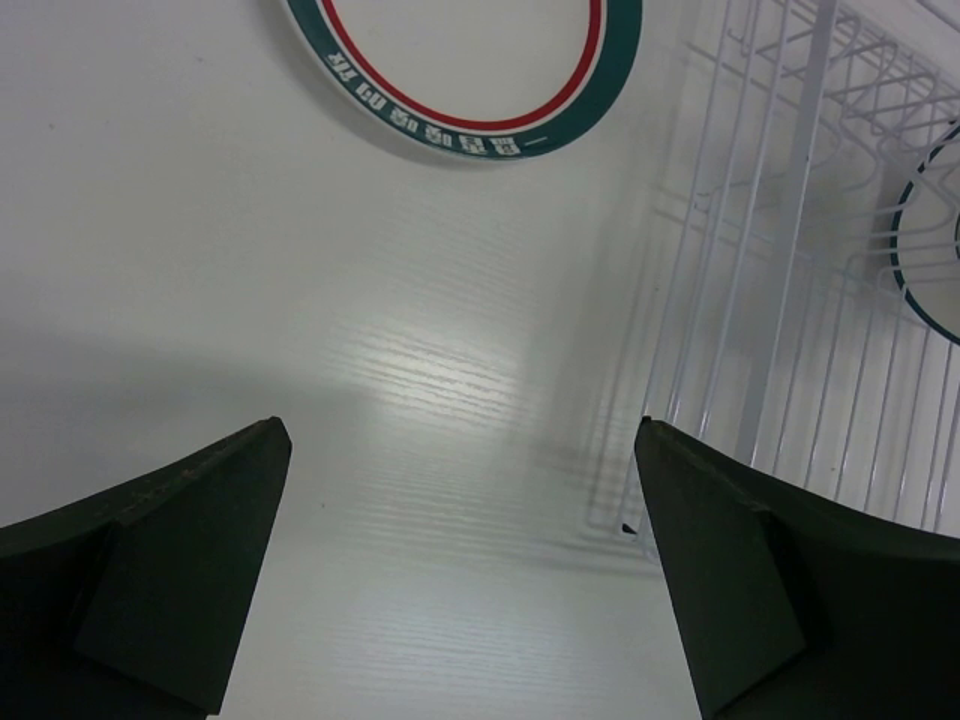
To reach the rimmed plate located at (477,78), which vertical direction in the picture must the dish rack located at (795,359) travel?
up

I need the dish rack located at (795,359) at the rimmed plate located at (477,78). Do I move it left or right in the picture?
left

